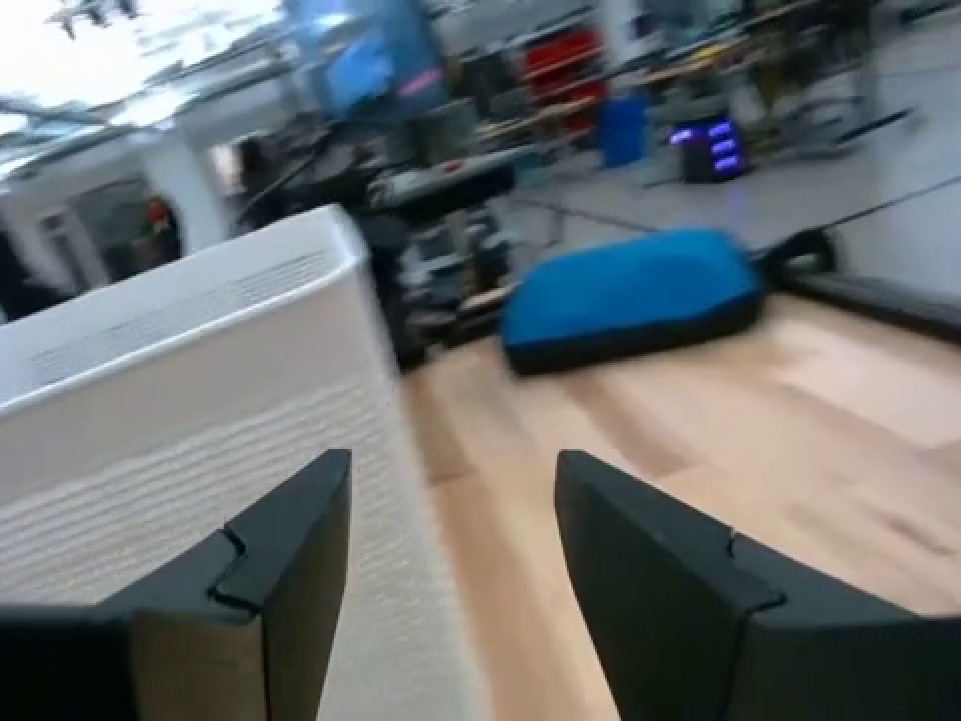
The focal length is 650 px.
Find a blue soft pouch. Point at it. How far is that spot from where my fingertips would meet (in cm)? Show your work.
Where the fingertips would meet: at (456, 476), depth ≈ 10.9 cm
Blue soft pouch: at (633, 297), depth ≈ 60.3 cm
Ahead = object depth - fingertip depth = 60.3 - 10.9 = 49.4 cm
Right of the fingertips ≈ 21.2 cm
Down from the fingertips ≈ -8.1 cm
Distance = √(ahead² + right² + down²) = √(49.4² + 21.2² + (-8.1)²) = 54.4 cm
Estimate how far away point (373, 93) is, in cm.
125.2
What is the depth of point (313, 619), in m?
0.077
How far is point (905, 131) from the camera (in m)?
4.445
